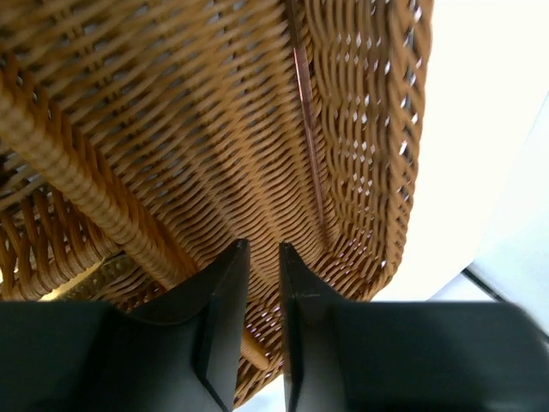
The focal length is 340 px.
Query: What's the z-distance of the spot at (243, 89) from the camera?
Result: I'd estimate 15.5 cm.
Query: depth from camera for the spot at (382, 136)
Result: The camera is 16.2 cm from the spot at (382, 136).
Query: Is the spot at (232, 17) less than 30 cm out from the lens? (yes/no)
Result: yes
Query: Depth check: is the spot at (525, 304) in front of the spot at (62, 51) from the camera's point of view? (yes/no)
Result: no
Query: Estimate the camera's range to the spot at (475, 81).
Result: Looks like 27.9 cm.
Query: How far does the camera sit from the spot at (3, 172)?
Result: Roughly 12.1 cm from the viewpoint.
